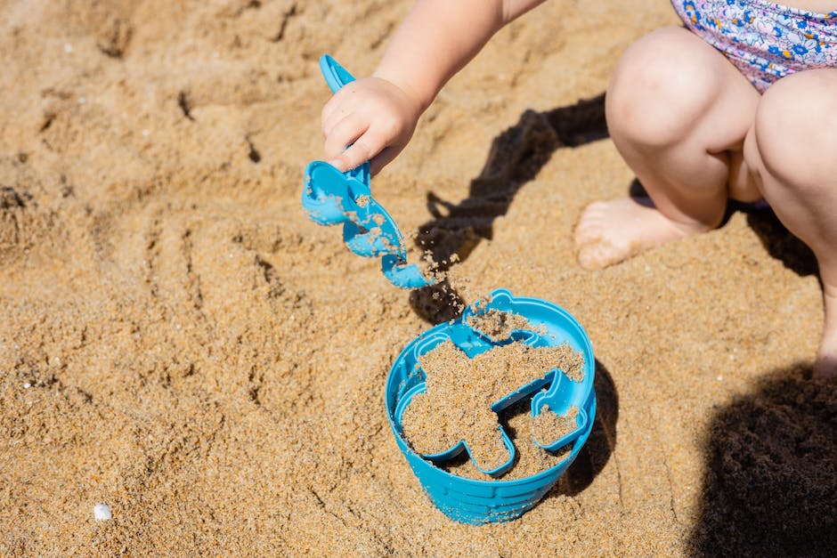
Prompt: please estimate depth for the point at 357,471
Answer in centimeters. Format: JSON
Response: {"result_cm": 86.6}

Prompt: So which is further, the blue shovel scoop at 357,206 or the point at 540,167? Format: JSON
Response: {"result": "point at 540,167"}

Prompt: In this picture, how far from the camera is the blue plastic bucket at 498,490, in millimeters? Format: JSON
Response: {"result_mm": 771}

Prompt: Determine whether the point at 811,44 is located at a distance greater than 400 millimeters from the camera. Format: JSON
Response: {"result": true}

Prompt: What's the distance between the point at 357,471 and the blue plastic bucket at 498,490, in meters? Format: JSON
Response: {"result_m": 0.141}

